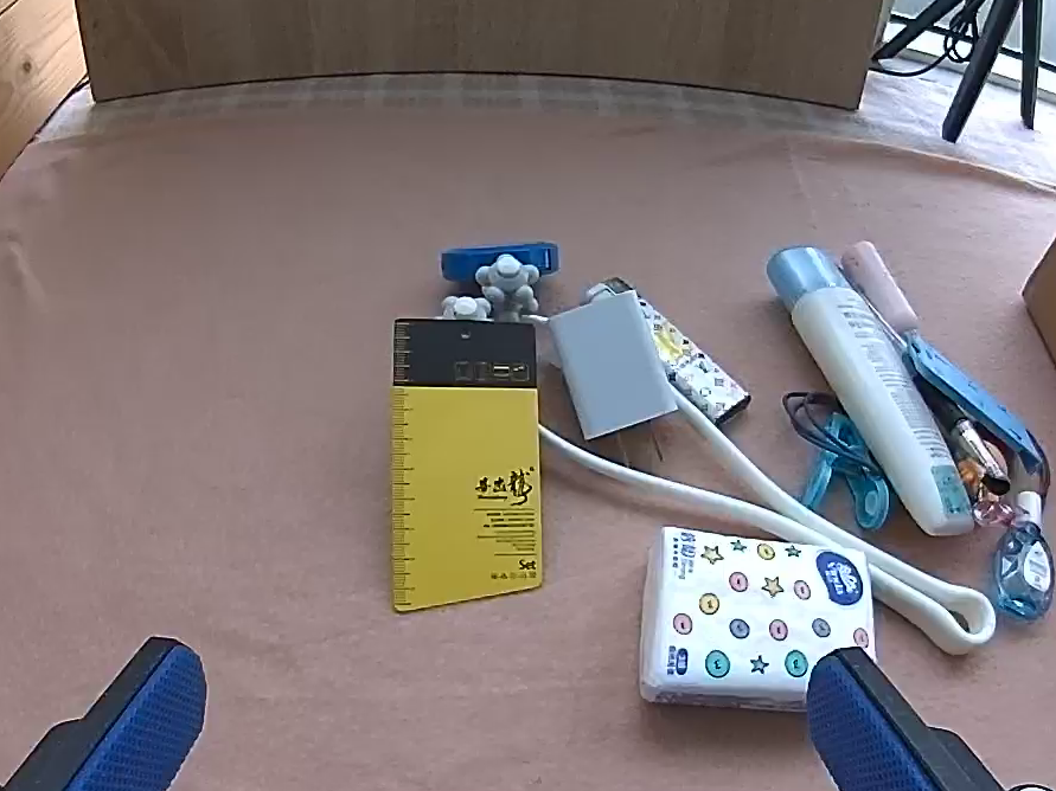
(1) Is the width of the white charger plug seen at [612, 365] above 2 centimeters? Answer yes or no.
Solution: yes
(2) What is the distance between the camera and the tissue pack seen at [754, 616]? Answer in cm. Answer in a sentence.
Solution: The z-distance from the camera to the tissue pack seen at [754, 616] is 21.0 centimeters.
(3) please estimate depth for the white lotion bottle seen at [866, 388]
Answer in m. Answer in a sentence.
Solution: The distance between the lens and the white lotion bottle seen at [866, 388] is 0.259 meters.
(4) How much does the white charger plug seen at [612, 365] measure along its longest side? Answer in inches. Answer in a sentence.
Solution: End to end, the white charger plug seen at [612, 365] spans about 2.0 inches.
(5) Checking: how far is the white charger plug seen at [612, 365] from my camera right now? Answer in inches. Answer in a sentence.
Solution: The white charger plug seen at [612, 365] has a depth from the camera of 10.2 inches.
